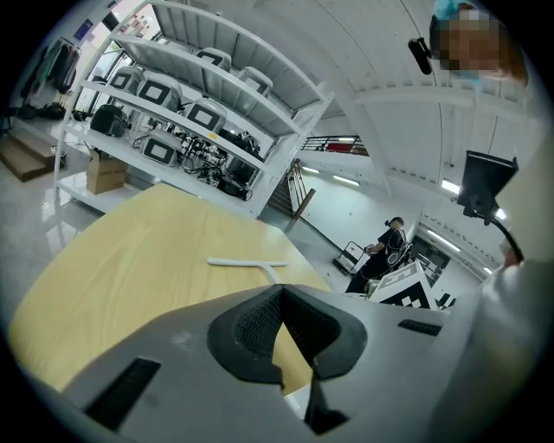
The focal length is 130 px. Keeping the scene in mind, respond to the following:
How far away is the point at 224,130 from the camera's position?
0.978 m

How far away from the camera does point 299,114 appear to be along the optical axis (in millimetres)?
1361

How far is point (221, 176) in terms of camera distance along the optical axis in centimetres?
118.1

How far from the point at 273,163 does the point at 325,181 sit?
16.999 feet

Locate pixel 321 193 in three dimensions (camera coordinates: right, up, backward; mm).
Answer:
(1925, 1345, -5865)

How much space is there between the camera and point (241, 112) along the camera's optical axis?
3.689 feet

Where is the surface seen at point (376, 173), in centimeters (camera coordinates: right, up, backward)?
(281.9, 143.8, -322.3)

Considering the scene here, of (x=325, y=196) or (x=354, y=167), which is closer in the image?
(x=354, y=167)

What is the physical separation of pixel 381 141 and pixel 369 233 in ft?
9.537

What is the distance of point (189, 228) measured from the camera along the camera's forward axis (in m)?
0.287

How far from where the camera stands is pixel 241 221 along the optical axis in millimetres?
518

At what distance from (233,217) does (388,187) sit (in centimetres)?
435.9

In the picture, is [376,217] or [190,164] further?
[376,217]

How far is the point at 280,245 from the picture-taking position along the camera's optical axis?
1.700ft

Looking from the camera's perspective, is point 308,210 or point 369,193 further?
point 308,210

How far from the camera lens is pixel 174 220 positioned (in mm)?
278

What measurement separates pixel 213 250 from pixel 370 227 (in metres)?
4.873

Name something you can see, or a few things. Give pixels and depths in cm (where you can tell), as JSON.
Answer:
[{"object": "person", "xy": [390, 246]}, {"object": "squeegee", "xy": [246, 260], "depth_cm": 29.2}]
